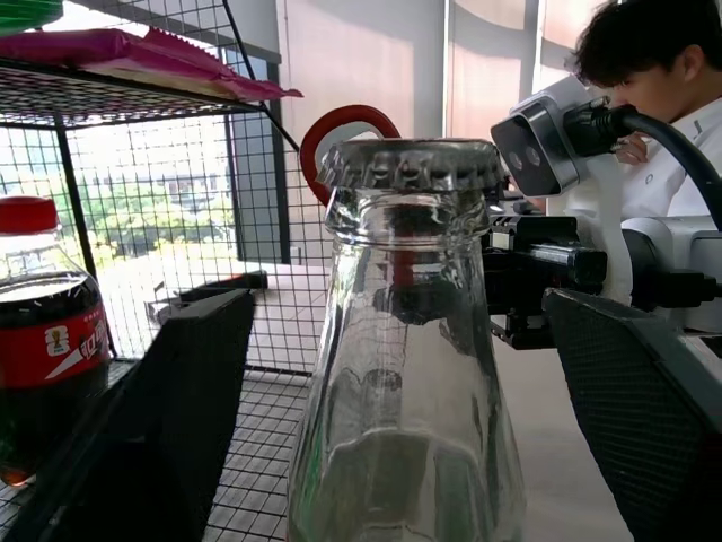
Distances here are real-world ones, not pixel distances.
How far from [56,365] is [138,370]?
0.672 feet

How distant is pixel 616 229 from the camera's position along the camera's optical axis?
186 millimetres

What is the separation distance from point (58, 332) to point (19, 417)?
0.05m

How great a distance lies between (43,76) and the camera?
17.9 cm

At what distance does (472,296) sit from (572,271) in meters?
0.09

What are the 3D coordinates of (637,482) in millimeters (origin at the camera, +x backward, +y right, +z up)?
(-68, 42, -32)

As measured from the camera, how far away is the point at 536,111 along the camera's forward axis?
7.22 inches

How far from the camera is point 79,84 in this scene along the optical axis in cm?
20.0

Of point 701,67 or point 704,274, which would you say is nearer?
point 704,274

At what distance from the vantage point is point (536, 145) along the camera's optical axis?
7.36 inches

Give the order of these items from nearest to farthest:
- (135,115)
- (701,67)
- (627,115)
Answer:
(627,115), (135,115), (701,67)

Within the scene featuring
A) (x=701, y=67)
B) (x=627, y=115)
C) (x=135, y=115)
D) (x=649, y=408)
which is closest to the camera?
(x=649, y=408)

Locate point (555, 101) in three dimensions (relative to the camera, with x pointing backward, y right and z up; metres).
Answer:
(-0.183, 0.079, 0.070)

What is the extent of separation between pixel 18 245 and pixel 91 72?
10.1cm

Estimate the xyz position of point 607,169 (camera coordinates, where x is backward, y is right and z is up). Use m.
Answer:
(-0.183, 0.101, 0.042)

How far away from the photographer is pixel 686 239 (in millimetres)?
198

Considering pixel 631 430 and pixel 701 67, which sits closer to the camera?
pixel 631 430

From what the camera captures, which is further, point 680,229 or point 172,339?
point 680,229

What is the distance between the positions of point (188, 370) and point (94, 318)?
0.21 metres

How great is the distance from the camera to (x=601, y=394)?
0.253 ft

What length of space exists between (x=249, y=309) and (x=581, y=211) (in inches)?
6.15

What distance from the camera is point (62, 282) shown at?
22.8 centimetres

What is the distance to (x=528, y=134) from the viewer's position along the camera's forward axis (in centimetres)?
18.8
